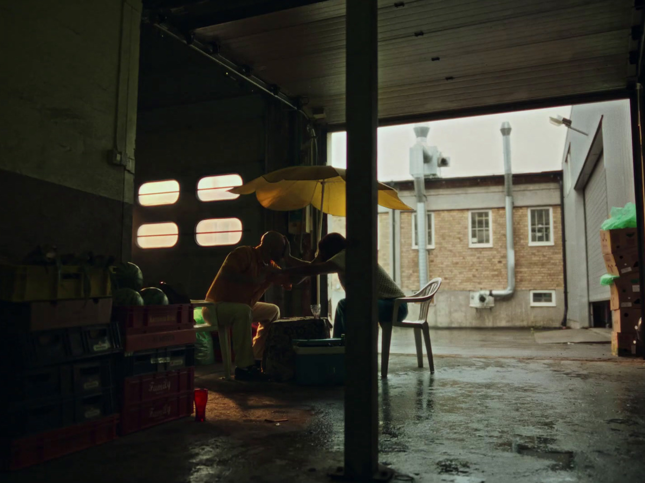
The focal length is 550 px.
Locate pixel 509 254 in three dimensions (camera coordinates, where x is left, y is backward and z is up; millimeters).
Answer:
(-6444, -18837, -448)

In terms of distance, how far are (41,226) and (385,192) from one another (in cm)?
372

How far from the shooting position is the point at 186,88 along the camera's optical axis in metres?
8.58

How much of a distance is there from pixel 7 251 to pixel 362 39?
258 centimetres

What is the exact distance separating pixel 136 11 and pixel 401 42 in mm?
3062

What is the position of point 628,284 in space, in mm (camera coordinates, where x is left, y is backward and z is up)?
(-4510, -8020, -638)

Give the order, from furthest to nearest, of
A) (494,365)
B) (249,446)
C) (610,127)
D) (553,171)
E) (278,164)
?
(553,171) > (610,127) > (278,164) > (494,365) > (249,446)

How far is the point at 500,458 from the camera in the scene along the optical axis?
2.88 metres

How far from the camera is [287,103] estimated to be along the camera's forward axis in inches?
324

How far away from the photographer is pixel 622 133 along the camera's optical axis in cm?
1019

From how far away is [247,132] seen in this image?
828 cm

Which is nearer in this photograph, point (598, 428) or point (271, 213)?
point (598, 428)

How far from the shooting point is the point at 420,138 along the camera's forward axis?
2023 cm

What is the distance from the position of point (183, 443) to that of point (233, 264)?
108 inches

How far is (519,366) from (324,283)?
130 inches

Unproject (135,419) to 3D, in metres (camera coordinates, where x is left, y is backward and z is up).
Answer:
(1.22, -3.60, -1.16)

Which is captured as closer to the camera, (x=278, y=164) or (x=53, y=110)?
(x=53, y=110)

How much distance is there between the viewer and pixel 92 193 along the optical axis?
14.1 feet

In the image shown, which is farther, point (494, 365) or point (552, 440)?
point (494, 365)

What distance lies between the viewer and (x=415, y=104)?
8.29m

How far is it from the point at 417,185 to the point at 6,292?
1746 cm

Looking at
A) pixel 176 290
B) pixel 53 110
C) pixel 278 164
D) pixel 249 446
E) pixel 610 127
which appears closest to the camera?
pixel 249 446

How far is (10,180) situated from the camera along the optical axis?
358 cm
